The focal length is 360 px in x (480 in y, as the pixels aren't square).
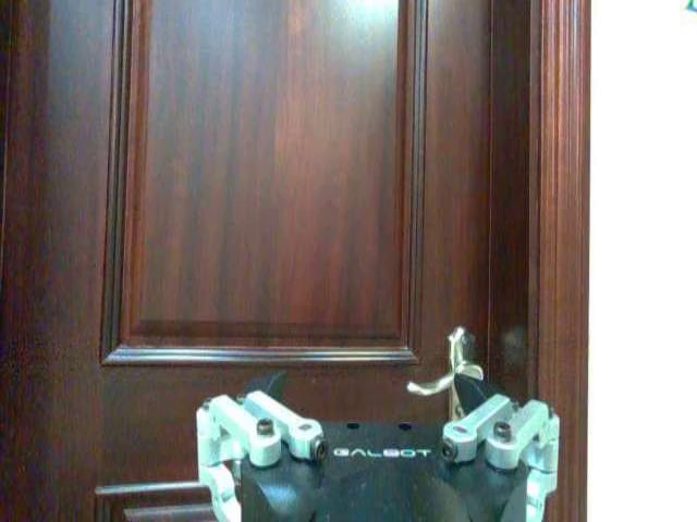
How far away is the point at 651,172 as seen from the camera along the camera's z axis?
0.514 meters

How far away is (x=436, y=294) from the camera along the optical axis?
0.548m

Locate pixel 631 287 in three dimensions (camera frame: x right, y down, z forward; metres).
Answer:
(0.392, 0.029, 0.501)

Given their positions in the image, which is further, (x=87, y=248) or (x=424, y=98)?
(x=424, y=98)

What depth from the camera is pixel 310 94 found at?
53.1 cm

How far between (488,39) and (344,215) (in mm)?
321

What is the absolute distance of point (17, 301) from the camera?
449 millimetres

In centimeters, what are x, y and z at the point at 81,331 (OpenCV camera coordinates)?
(-35.6, 6.9, 46.1)

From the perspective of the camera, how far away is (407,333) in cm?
53.9

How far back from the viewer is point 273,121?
52.0cm

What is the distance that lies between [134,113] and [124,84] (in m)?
0.032

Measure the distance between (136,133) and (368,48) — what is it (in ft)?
1.135

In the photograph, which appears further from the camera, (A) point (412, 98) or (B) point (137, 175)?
(A) point (412, 98)

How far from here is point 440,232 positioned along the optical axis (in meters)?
0.554

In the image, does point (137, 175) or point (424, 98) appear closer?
point (137, 175)

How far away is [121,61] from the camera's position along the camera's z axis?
19.08 inches

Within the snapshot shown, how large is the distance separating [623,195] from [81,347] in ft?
2.483

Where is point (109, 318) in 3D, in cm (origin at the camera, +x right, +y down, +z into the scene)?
(-32.4, 5.7, 46.7)

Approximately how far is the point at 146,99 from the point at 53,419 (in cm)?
33.7

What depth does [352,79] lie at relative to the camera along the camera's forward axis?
1.778ft
